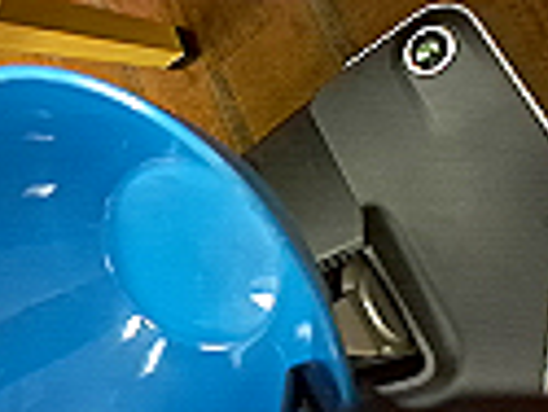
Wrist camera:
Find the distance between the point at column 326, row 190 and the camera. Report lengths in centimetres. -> Somewhere near 60.5 centimetres.
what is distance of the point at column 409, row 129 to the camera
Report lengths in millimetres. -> The depth is 499 millimetres.
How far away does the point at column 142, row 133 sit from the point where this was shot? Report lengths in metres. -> Close to 0.147 metres.
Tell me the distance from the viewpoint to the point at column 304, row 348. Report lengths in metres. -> That's 0.135 metres.
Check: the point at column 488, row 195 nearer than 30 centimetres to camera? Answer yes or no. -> no
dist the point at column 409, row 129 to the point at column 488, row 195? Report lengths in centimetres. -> Roughly 11.9 centimetres.
